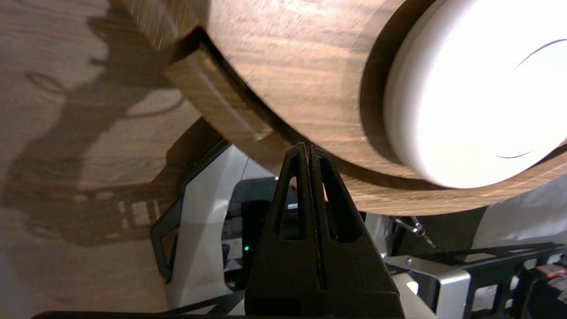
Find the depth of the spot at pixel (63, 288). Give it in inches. I'd say 35.6 inches.
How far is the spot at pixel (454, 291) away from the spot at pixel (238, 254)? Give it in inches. I get 18.0 inches.
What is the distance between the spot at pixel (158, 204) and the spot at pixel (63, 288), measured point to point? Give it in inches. Close to 16.5 inches.
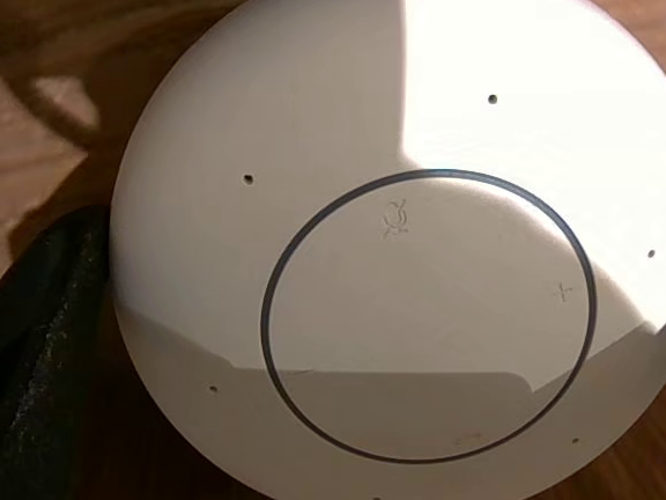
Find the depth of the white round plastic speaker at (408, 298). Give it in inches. I'd say 4.3 inches.
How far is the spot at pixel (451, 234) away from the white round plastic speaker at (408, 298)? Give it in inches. I get 0.5 inches.
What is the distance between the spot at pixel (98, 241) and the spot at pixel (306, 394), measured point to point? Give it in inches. Close to 1.6 inches.
